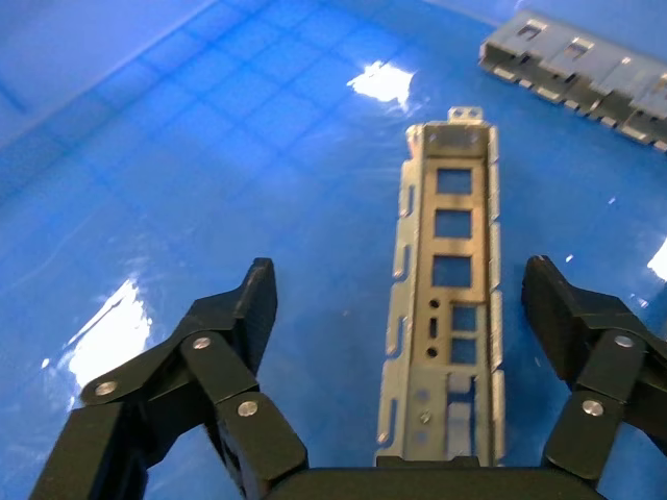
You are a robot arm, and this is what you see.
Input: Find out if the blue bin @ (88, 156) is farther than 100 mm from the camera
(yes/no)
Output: yes
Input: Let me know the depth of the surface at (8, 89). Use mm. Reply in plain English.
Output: That's 229 mm.
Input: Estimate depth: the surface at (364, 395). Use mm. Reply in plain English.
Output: 148 mm, roughly.
